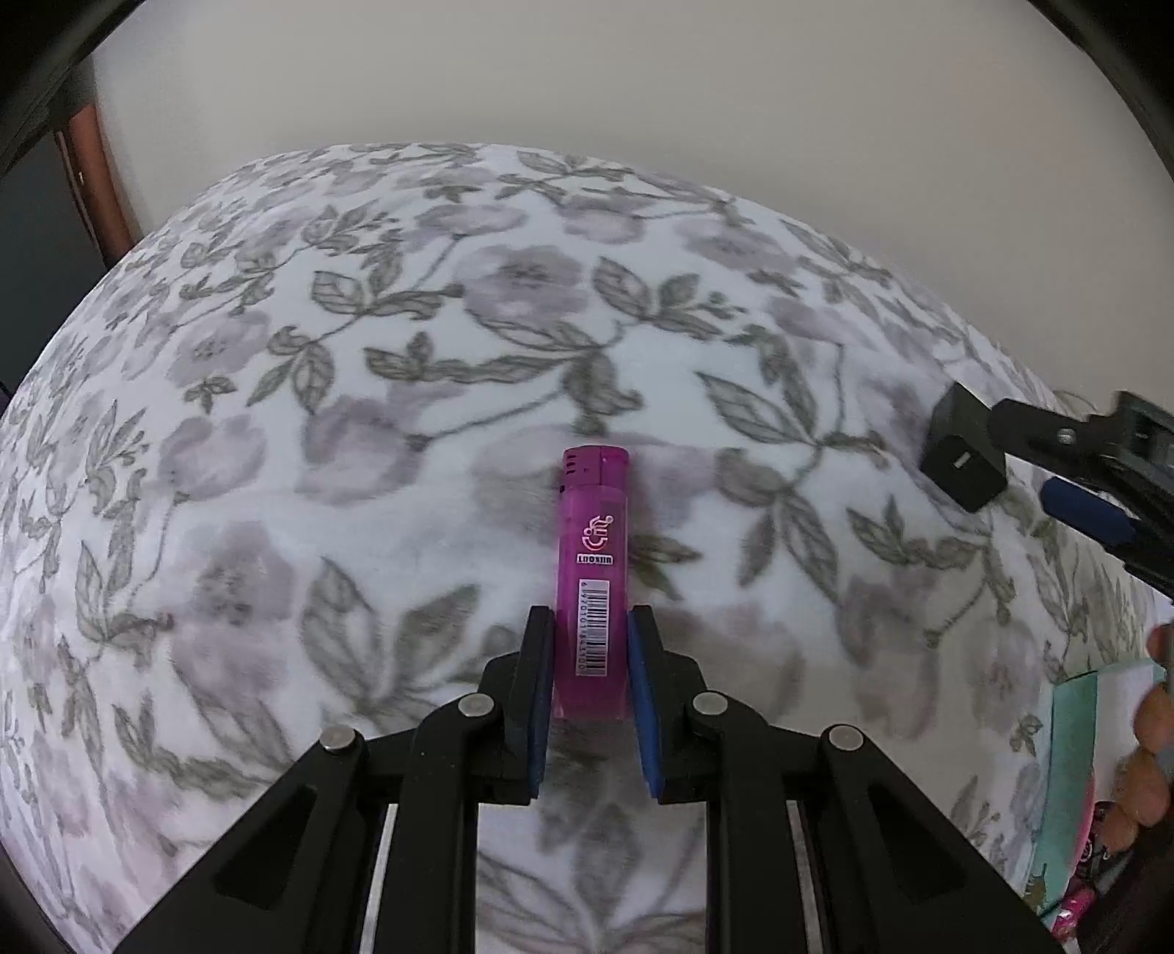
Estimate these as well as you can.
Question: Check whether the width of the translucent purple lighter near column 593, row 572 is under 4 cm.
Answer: Yes.

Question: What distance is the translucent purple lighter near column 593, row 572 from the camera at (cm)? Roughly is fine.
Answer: 12 cm.

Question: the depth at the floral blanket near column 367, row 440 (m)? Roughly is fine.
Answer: 0.15 m.

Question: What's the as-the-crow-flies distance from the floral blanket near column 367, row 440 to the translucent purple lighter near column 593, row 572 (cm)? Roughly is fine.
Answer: 10 cm.

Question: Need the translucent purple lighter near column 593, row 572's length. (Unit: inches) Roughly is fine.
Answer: 3 in.

